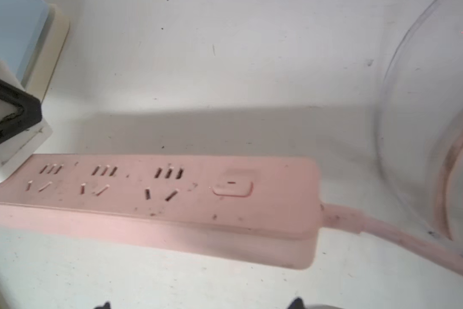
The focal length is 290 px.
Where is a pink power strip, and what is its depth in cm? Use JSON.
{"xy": [161, 199], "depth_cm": 14.4}
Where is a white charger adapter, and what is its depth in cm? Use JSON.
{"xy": [5, 159], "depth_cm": 18.3}
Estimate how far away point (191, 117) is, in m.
0.245
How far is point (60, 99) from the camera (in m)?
0.298
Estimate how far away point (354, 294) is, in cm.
18.3
